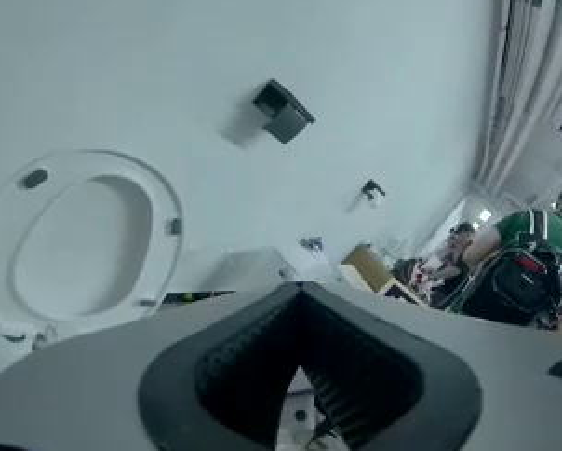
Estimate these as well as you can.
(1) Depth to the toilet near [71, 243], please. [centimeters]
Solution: 46.2 centimeters
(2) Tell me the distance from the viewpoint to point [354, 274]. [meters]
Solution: 2.428 meters
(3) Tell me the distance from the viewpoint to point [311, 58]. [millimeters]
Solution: 828 millimeters
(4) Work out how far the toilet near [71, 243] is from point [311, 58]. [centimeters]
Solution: 86.0 centimeters
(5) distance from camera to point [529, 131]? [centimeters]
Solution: 262.9 centimeters
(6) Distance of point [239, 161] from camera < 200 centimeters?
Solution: Yep
